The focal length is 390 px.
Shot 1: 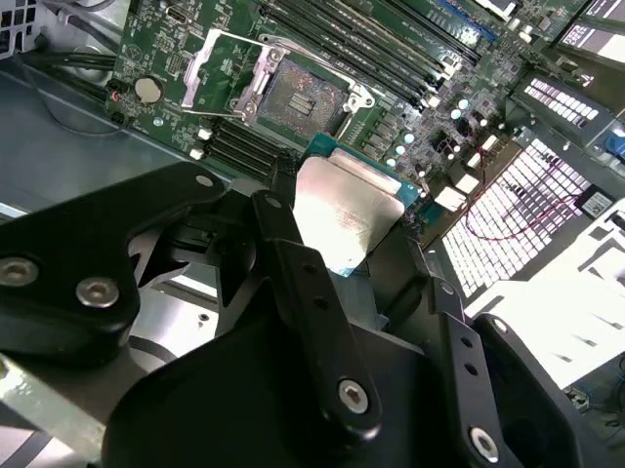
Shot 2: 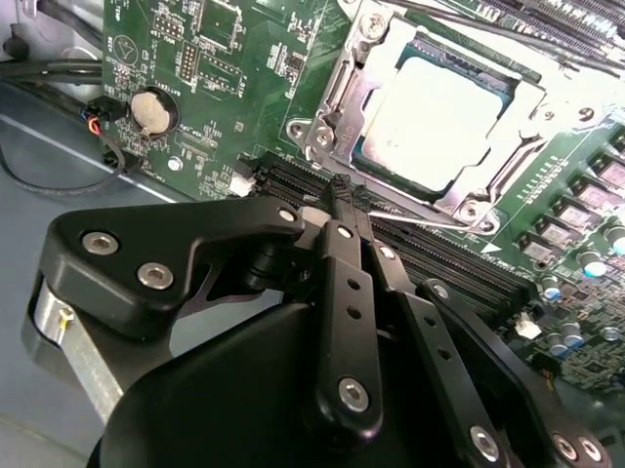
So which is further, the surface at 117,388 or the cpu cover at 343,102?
the cpu cover at 343,102
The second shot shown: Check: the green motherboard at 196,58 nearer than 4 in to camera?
no
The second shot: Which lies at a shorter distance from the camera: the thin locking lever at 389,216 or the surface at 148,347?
the surface at 148,347
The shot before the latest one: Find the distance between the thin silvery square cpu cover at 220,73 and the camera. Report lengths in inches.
about 12.0 in
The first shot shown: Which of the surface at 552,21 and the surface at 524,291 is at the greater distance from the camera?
the surface at 552,21
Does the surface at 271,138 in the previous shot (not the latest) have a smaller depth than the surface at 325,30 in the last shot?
no
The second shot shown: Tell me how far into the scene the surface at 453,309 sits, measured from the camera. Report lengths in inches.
about 4.4 in
